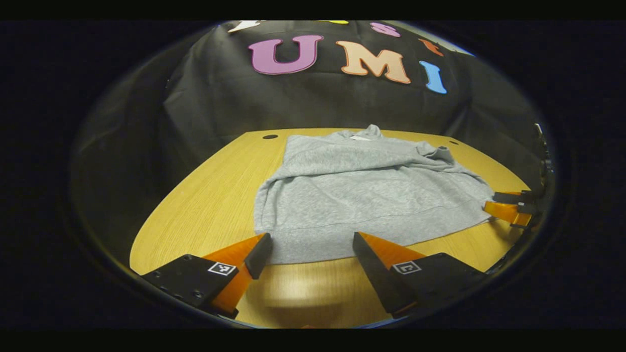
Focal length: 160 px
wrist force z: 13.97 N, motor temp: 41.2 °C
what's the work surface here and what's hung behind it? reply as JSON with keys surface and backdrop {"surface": "light wood tabletop", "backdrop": "black cloth"}
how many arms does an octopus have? An octopus has eight arms.
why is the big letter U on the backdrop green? It isn't green, it's purple.
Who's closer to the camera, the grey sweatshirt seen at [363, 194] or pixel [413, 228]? Pixel [413, 228]
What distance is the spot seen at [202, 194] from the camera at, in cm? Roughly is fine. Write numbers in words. Twenty-two centimetres
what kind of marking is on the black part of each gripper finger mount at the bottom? Each one has a small square black-and-white fiducial-style tag.
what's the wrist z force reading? The wrist z force reads 13.97 N.
